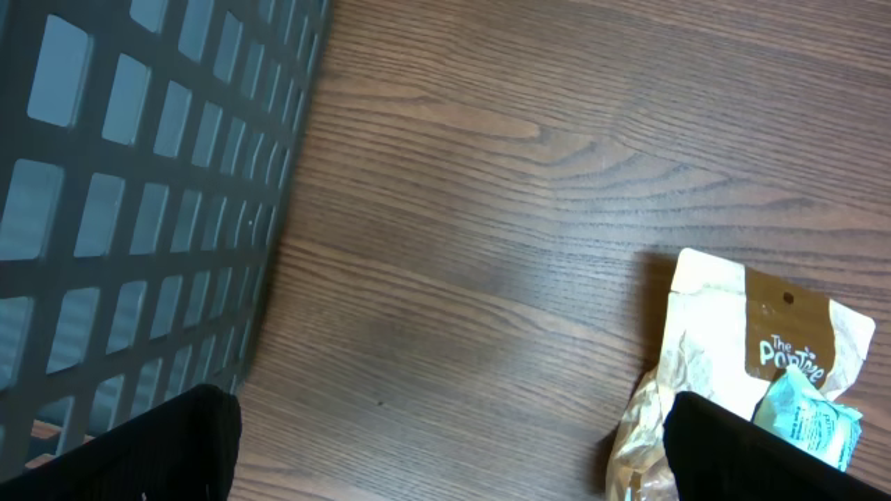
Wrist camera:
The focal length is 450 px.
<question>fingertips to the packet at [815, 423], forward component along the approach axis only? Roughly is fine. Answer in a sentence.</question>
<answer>Along the gripper's pointing direction, the packet at [815, 423] lies ahead of the fingertips by 10 centimeters.</answer>
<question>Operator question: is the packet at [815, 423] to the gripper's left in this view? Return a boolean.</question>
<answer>false</answer>
